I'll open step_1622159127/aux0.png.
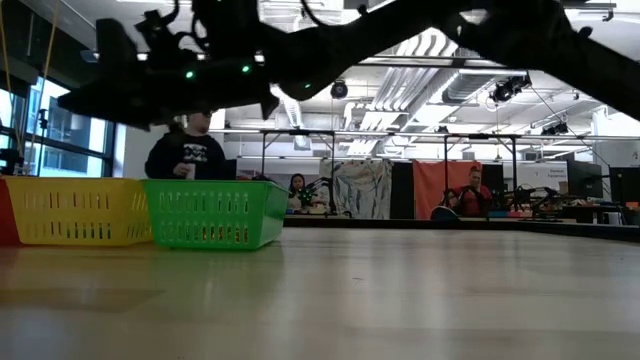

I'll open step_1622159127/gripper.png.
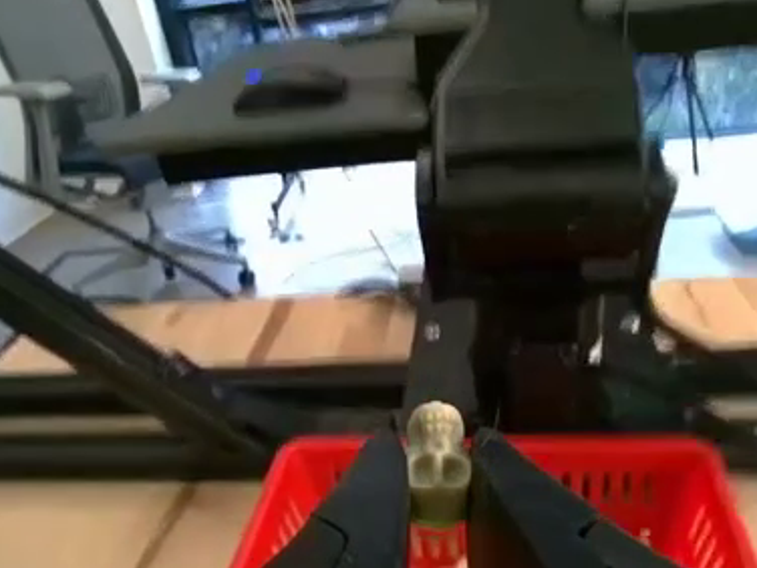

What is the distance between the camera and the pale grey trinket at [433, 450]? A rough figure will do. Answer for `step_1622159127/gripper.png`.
about 10 cm

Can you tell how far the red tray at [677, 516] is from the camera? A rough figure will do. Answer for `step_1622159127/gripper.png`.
about 23 cm

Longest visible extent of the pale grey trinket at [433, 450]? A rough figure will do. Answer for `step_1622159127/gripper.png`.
about 2 cm

